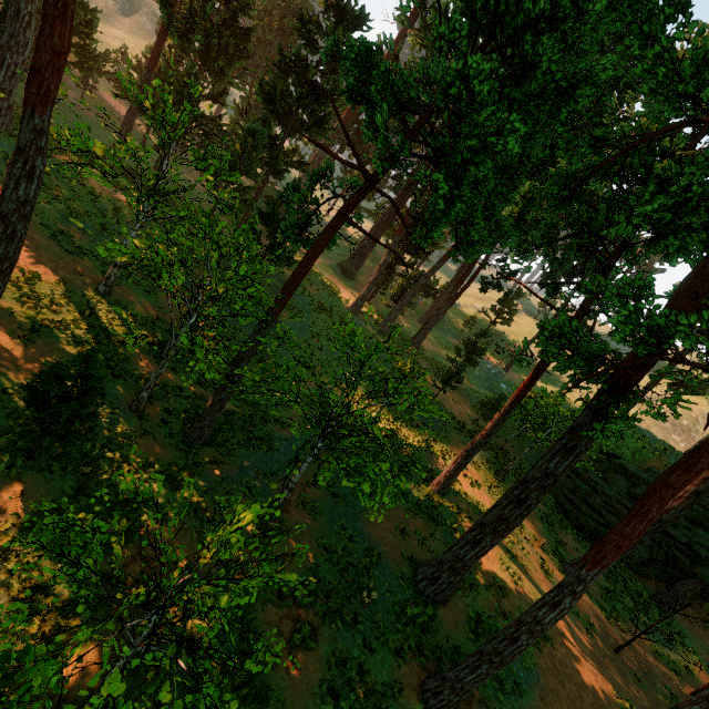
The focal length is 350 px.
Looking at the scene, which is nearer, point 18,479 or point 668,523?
point 18,479

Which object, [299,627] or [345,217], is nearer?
[299,627]

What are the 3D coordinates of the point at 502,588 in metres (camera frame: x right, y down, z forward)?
(5.94, 9.41, 14.24)

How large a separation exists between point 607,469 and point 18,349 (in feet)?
117

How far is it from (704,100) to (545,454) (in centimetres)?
1118

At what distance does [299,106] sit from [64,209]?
20119mm

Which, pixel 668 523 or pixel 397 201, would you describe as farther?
pixel 397 201

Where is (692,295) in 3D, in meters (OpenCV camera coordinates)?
(8.73, -1.53, 9.14)

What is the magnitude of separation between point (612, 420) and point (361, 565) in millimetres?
9193

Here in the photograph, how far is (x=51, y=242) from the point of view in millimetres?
17484

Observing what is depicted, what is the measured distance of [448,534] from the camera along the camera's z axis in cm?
1555

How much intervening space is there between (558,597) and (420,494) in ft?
29.5

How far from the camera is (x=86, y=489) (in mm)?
9570

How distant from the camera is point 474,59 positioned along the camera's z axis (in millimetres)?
7984

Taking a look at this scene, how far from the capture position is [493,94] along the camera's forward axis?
373 inches

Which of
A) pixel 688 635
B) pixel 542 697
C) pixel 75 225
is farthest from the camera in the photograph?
pixel 688 635

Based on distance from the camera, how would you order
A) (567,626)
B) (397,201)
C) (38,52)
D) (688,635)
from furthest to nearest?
(397,201) → (688,635) → (567,626) → (38,52)

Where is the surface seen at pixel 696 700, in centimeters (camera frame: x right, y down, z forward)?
(977, 990, 1013)

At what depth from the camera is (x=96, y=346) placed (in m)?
14.3

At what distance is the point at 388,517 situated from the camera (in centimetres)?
1481

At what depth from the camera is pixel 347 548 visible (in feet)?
41.9

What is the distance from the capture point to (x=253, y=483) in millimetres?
13438

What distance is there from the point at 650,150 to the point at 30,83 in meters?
19.0
